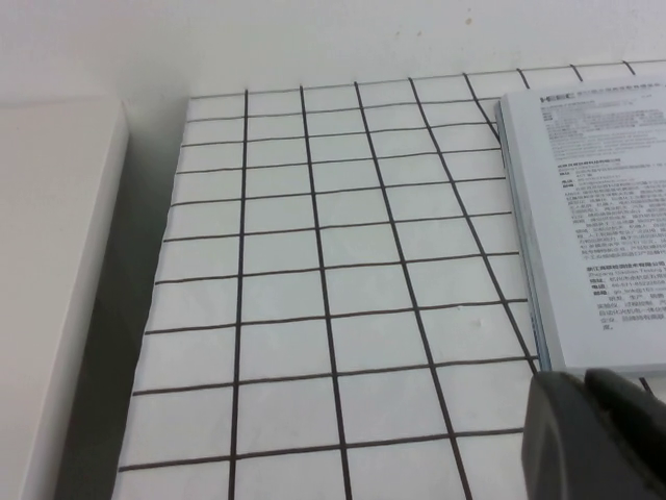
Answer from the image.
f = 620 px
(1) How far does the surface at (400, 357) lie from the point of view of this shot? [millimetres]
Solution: 328 mm.
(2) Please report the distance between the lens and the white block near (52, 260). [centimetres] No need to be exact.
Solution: I'd estimate 41 cm.
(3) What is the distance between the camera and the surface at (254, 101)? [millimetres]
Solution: The camera is 573 mm from the surface at (254, 101).
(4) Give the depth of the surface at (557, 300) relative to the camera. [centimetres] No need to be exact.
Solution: It's about 35 cm away.
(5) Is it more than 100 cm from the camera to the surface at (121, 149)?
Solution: No.
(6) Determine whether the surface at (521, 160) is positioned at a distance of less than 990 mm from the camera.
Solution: Yes.
